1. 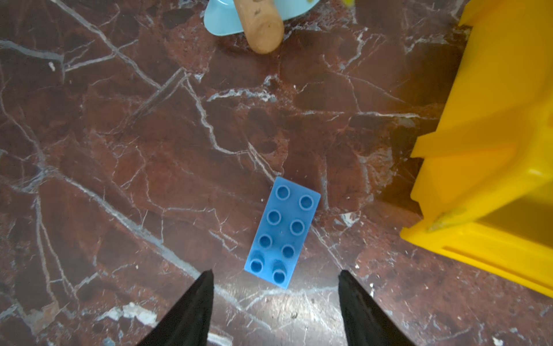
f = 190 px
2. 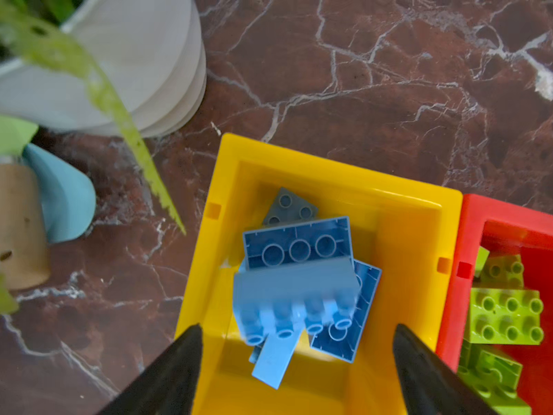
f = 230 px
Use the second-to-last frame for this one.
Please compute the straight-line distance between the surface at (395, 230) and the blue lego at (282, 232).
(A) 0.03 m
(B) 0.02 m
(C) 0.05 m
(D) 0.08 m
D
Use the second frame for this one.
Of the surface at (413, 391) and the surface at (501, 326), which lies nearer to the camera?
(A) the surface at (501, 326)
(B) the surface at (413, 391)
B
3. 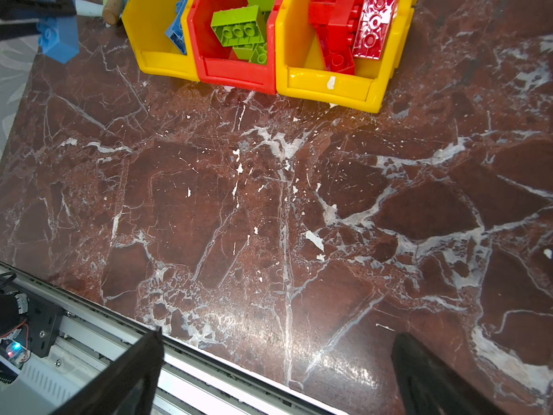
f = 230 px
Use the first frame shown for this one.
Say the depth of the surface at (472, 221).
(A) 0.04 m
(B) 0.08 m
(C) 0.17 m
B
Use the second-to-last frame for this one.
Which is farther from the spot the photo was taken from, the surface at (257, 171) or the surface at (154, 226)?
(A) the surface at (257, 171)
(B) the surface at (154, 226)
B
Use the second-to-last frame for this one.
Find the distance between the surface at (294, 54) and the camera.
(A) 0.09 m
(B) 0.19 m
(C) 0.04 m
B
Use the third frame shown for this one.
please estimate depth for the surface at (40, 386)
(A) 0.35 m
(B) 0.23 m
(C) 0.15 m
A
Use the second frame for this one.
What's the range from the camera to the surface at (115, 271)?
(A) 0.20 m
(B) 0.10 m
A
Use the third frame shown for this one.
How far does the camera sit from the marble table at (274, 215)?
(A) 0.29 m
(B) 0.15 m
A
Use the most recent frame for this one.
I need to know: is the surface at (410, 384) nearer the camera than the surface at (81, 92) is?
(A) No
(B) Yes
B
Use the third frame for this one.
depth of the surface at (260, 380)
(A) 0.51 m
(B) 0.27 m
B
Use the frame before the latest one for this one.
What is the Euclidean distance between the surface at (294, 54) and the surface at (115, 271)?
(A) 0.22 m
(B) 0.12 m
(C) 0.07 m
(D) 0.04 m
A
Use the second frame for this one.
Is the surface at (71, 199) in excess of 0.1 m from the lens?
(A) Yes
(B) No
A
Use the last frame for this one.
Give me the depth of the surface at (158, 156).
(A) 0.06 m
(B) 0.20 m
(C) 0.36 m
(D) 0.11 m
C
